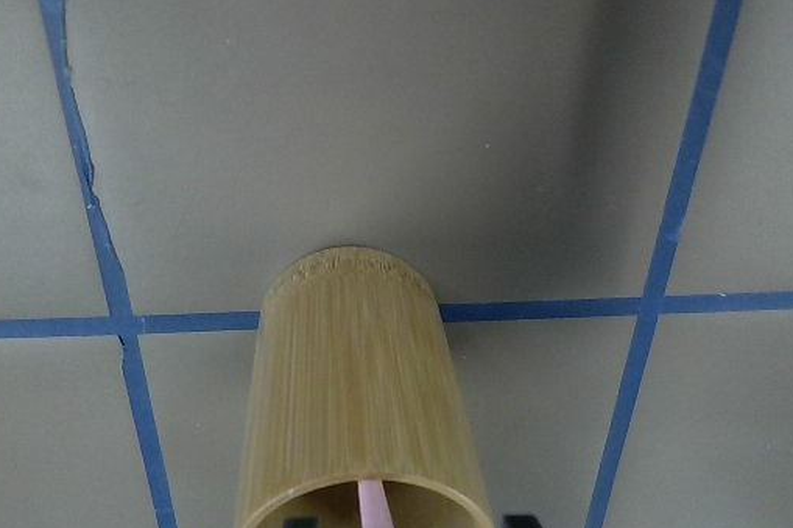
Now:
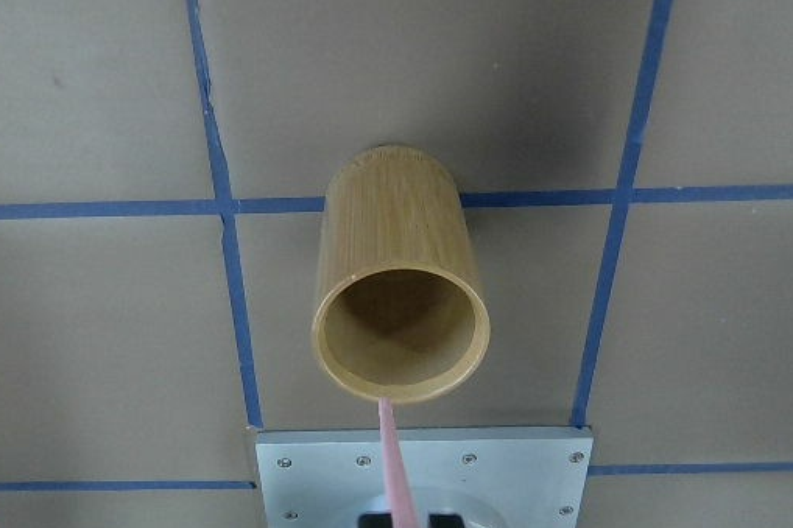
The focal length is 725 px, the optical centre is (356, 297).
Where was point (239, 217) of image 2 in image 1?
[143, 337]
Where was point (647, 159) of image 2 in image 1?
[684, 261]
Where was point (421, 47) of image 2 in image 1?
[386, 120]
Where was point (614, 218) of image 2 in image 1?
[639, 332]
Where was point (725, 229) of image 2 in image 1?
[777, 343]
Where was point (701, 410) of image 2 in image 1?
out of view
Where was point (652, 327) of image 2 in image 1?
[680, 457]
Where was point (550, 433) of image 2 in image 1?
out of view
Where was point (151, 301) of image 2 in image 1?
[33, 442]
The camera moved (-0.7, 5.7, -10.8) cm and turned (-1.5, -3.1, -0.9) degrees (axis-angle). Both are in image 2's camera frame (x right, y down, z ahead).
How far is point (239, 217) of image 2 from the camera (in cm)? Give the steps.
In image 1: (143, 337)
Lens distortion: small
With the camera's turn undone = (143, 337) rotated by (1.5, 3.1, 0.9) degrees = (185, 315)
Parallax in y = 315 − 217 = 98 px
Pixels from centre = 315 − 297 = 18 px
Depth = (focal length × move down − pixels from centre × move ahead) / parallax = (725 × 5.7 − 18 × (-10.8)) / 98 = (4132.5 − (-194.4)) / 98 = 4326.9 / 98 = 44.2 cm
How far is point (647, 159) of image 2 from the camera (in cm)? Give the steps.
In image 1: (684, 261)
Lens distortion: small
With the camera's turn undone = (684, 261) rotated by (1.5, 3.1, 0.9) degrees = (734, 246)
Parallax in x = 734 − 647 = 87 px
Pixels from centre = 734 − 356 = 378 px
Depth = (focal length × move right − pixels from centre × move ahead) / parallax = (725 × (-0.7) − 378 × (-10.8)) / 87 = (-507.5 − (-4082.4)) / 87 = 3574.9 / 87 = 41.1 cm
